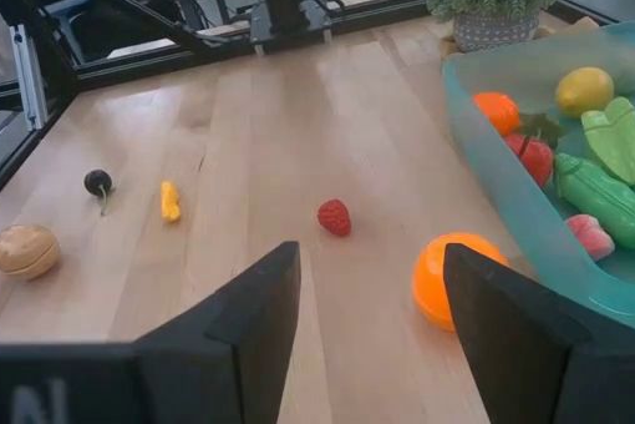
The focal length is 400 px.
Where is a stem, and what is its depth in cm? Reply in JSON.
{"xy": [103, 198], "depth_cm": 39.4}
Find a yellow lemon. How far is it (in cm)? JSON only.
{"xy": [585, 90], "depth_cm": 34.0}
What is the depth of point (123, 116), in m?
0.534
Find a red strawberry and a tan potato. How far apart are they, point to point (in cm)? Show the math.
Red strawberry: at (334, 216), depth ≈ 30.3 cm
Tan potato: at (24, 250), depth ≈ 30.4 cm
Difference in the image plane ≈ 23.9 cm
Depth difference = 30.4 − 30.3 = 0.1 cm
Straight-line distance = √(difference in the image plane² + depth difference²) = √(23.9² + 0.1²) = 23.9 cm
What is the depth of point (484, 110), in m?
0.338
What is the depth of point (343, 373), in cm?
22.7
